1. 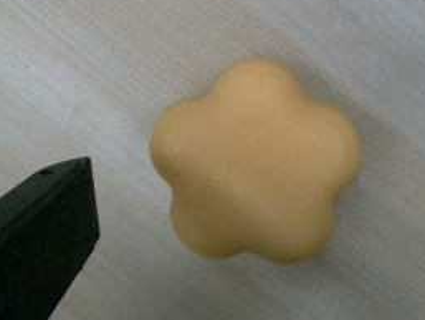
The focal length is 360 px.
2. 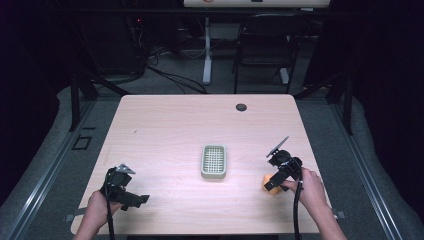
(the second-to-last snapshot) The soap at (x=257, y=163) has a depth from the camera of 11 centimetres.
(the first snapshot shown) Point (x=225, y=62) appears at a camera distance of 13 centimetres.
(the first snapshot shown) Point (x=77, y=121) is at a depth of 14 centimetres.
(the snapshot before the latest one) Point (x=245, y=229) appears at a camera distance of 11 centimetres.
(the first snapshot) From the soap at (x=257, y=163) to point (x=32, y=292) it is 6 centimetres.
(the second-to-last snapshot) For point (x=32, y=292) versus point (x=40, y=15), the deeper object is point (x=40, y=15).
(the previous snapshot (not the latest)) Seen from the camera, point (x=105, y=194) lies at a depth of 15 centimetres.
